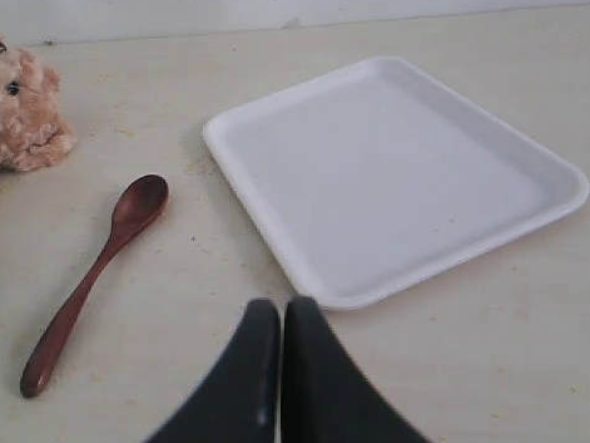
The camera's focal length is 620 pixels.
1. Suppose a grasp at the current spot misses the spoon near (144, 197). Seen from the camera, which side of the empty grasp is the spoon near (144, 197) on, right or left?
Left
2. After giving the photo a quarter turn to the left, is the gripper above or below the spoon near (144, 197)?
Above
